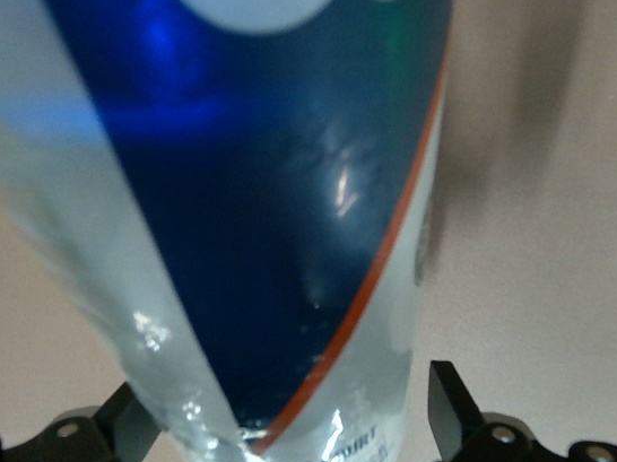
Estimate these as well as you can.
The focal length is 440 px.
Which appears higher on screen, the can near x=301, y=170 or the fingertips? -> In the photo, the can near x=301, y=170 appears higher than the fingertips.
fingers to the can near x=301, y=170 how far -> My estimate: 9.6 cm.
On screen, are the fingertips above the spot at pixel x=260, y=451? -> Yes.
